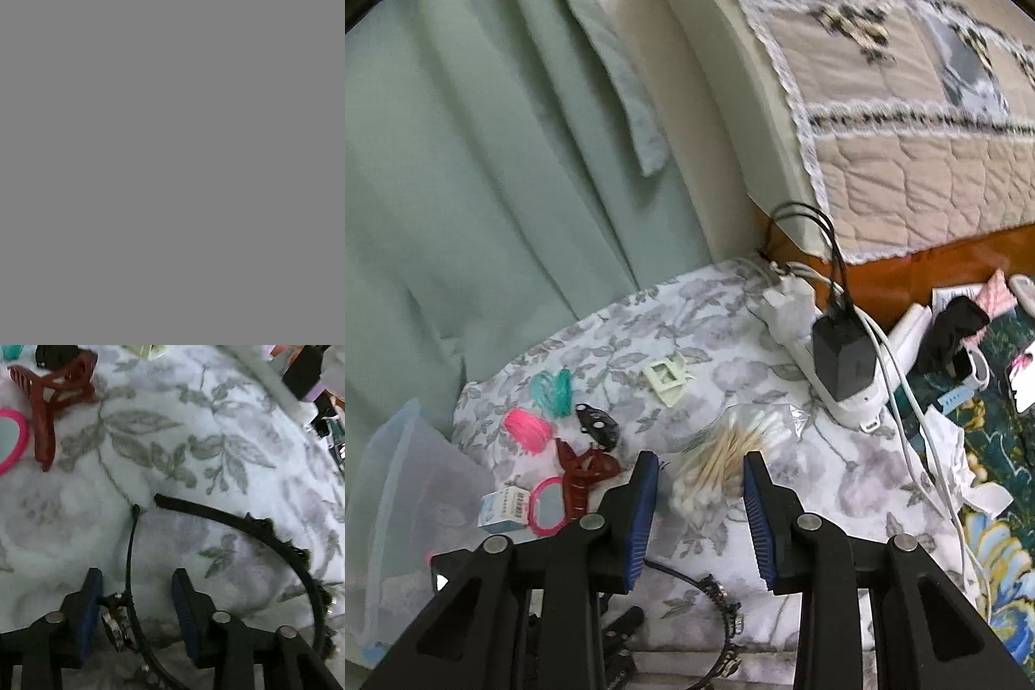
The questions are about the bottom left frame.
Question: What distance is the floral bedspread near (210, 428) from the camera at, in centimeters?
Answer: The camera is 18.1 cm from the floral bedspread near (210, 428).

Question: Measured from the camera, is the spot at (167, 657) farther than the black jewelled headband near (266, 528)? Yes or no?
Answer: No.

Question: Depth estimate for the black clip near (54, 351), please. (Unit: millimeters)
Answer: It's 147 mm away.

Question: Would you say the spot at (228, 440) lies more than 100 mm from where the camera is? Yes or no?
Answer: Yes.

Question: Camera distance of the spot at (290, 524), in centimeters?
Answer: Its depth is about 16.9 cm.

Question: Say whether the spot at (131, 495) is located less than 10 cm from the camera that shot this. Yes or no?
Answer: No.

